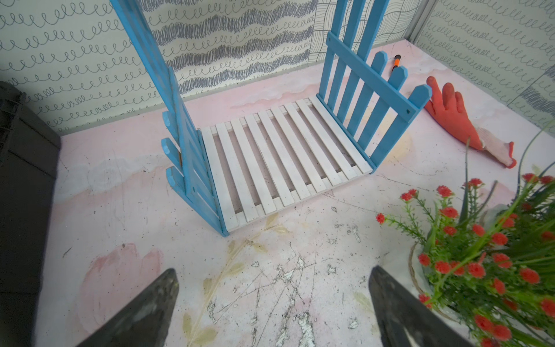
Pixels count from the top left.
Left or right of the gripper: the red-flowered plant at pixel x=496, y=288?
(1) left
(2) right
Answer: 2
Going by the picture from the wrist, should the gripper shift up or shift down to point at the red-flowered plant at pixel x=496, y=288?
(1) up
(2) down
Answer: 2
Would a 64 mm advance of the TCP along its approach vector fall short of the red-flowered plant at pixel x=496, y=288?
(1) Yes
(2) No
Answer: 2
